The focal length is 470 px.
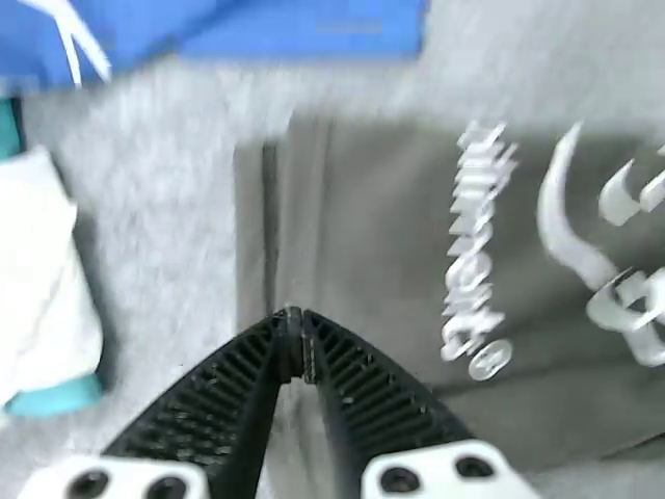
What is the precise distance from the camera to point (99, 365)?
8.20 inches

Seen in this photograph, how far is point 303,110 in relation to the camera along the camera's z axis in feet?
0.66

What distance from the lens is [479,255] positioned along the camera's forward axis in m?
0.19

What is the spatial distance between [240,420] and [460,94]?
0.16 meters

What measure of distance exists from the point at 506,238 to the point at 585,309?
0.141ft

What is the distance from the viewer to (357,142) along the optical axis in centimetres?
19.5

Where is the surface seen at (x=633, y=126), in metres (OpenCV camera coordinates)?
(0.124, -0.047, 0.188)

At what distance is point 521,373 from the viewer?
194mm

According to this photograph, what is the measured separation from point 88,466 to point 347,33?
0.18m

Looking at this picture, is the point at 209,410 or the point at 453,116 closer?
the point at 209,410

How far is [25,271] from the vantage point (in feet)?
0.59

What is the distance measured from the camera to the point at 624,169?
0.19 meters

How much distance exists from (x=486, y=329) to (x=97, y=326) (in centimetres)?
15.9

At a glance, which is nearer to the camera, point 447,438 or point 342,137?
point 447,438

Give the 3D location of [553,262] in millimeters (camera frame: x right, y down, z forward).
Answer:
(94, 8, 192)

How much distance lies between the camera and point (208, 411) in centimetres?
9.0

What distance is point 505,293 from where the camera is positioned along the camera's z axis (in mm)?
193

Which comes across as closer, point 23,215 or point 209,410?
point 209,410

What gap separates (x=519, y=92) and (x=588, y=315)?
0.10 m

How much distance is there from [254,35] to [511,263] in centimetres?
14.5

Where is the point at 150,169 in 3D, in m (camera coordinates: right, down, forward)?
(-0.075, -0.033, 0.209)
